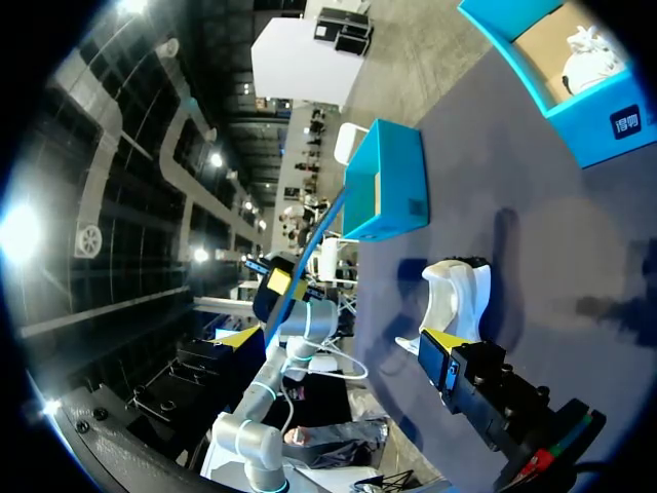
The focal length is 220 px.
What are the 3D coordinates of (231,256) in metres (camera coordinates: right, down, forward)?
(-3.920, 0.129, 6.908)

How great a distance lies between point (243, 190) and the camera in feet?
23.58

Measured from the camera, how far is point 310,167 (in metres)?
6.81

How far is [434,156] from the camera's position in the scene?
0.49 metres

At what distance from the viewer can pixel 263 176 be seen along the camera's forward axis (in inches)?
284.97

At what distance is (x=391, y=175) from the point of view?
50.7cm

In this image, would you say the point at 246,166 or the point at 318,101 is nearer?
the point at 318,101

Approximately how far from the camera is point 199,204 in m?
5.69

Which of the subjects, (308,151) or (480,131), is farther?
(308,151)

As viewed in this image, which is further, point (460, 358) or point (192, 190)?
point (192, 190)

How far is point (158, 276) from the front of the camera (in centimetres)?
419.4

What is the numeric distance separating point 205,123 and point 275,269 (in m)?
7.46

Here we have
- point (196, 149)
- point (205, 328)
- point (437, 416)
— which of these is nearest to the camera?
point (437, 416)

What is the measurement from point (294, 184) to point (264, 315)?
7.14 meters

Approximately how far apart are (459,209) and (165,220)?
640.5 cm

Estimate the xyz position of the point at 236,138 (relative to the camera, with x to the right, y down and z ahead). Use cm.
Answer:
(-390.3, -420.1, 644.8)

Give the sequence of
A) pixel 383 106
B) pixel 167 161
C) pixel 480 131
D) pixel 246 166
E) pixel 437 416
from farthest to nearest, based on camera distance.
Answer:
pixel 246 166
pixel 167 161
pixel 383 106
pixel 437 416
pixel 480 131

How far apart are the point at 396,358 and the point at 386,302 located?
8.15 inches

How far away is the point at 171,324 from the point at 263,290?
6837 millimetres

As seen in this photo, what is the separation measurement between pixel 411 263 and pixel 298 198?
6.81m

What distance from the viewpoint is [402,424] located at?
0.50 metres

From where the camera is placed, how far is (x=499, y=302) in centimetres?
29.5

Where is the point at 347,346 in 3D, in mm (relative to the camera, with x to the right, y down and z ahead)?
(85, 1758, 3783)
